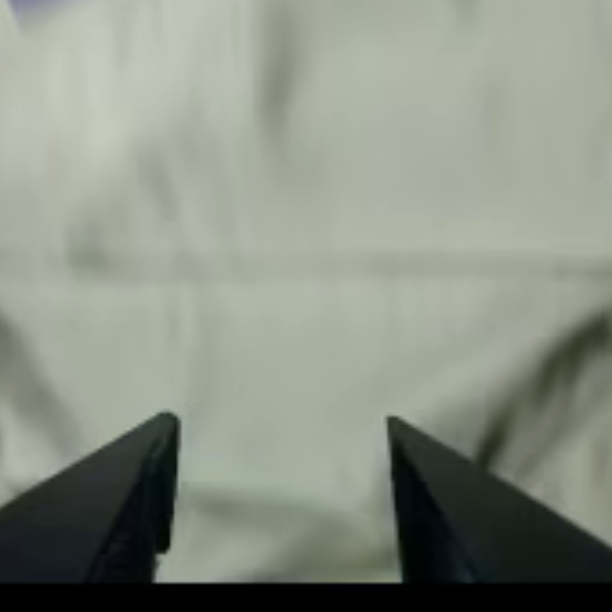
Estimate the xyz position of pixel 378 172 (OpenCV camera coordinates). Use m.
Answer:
(0.028, -0.051, 0.321)

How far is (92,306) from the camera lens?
372mm

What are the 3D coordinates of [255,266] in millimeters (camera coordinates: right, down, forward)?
(-21, -17, 344)

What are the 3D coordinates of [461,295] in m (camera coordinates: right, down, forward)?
(0.057, -0.004, 0.307)

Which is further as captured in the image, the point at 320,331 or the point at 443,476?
the point at 320,331

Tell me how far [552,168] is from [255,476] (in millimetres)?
167

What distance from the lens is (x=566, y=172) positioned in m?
0.290

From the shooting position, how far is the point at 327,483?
330 millimetres

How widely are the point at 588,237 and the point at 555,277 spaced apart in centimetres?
1.7

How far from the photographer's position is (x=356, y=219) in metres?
0.325

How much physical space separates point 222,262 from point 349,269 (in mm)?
58

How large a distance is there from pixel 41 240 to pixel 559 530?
30.3 cm

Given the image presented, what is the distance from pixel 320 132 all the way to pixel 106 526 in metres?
0.239

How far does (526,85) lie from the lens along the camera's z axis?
29.7cm

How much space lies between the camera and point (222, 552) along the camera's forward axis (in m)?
0.349

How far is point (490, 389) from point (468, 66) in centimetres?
11.7

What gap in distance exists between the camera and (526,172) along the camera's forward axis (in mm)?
296

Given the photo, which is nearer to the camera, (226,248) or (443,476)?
(443,476)

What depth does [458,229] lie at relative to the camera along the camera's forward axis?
0.307m

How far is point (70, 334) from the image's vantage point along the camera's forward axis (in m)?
0.376

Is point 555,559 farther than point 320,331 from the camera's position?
No
